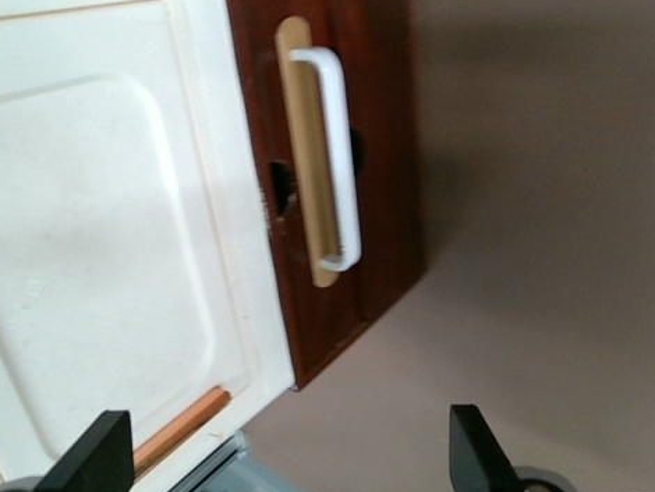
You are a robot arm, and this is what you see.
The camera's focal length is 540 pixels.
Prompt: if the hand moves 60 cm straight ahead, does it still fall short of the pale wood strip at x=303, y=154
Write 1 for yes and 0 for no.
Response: 0

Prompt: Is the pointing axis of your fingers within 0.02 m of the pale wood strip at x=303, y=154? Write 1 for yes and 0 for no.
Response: 0

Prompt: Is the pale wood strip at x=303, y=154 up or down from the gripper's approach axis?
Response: up

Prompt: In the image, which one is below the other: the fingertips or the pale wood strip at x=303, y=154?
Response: the fingertips

